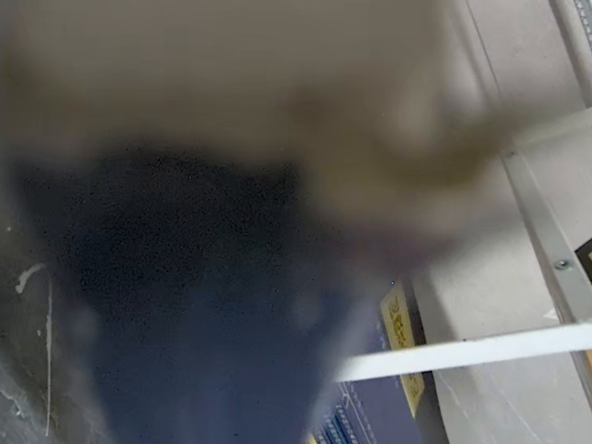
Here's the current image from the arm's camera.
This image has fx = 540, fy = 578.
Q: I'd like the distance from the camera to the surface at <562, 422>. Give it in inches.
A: 27.6 in
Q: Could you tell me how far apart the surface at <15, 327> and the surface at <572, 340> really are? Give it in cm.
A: 22.9 cm
